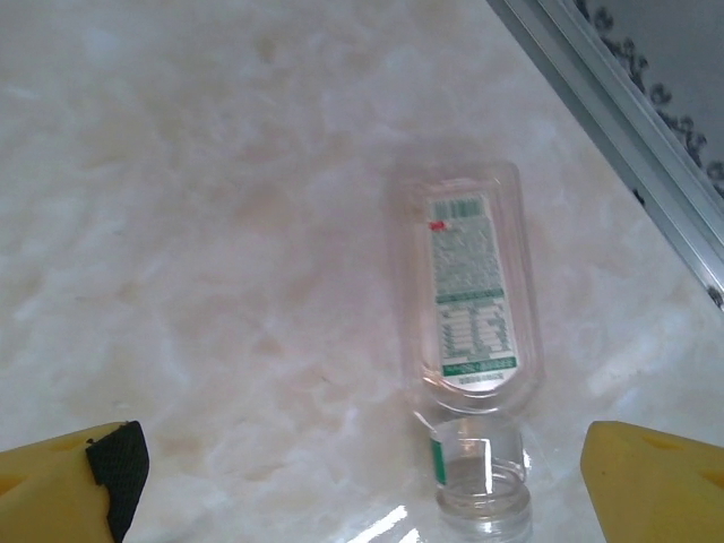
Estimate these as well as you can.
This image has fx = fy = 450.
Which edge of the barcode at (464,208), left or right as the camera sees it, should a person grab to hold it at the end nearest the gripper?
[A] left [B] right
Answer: [A]
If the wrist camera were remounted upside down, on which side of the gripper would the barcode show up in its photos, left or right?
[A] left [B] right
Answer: [A]
